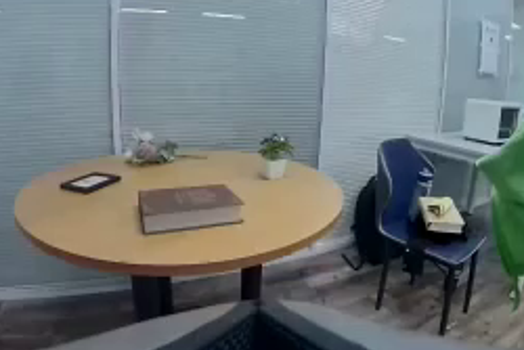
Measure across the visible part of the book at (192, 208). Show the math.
Real size ≈ 21.8 cm
Opposite edges: (139, 213), (241, 205)
Size in pixels = √((241 - 139)² + (213 - 205)²) = 102 px
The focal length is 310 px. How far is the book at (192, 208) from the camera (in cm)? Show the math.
Depth = focal length · real size / size in pixels = 310 · 21.8 / 102 = 66.3 cm
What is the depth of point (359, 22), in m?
1.765
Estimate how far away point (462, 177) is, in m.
2.413
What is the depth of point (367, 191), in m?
1.975
